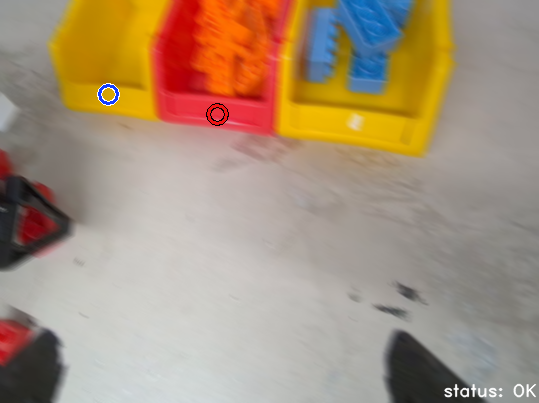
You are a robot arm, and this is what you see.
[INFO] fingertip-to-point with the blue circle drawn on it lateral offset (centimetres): left 11.6
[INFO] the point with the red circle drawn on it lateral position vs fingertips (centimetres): left 0.2
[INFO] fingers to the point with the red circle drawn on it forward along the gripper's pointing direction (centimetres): 24.4
